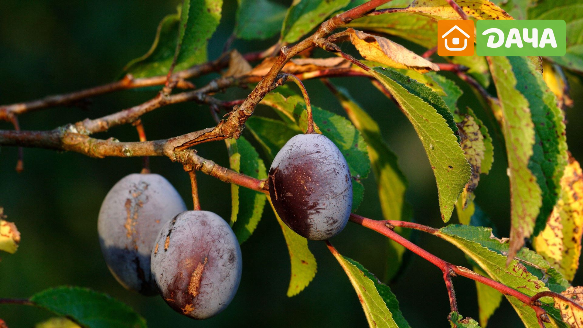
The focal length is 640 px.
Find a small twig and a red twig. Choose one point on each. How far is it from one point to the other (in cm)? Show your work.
Small twig: pixel (305, 100), depth ~ 22.3 cm
Red twig: pixel (441, 263), depth ~ 21.6 cm
Difference in the image plane ~ 7.3 cm
Depth difference = 22.3 - 21.6 = 0.7 cm
Total distance = sqrt(difference in the image plane**2 + depth difference**2) = sqrt(7.3**2 + 0.7**2) = 7.3 cm
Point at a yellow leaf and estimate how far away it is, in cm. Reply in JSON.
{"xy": [386, 51], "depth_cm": 20.3}
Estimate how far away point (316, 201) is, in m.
0.206
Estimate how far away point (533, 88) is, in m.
0.201
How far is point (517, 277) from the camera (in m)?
0.217
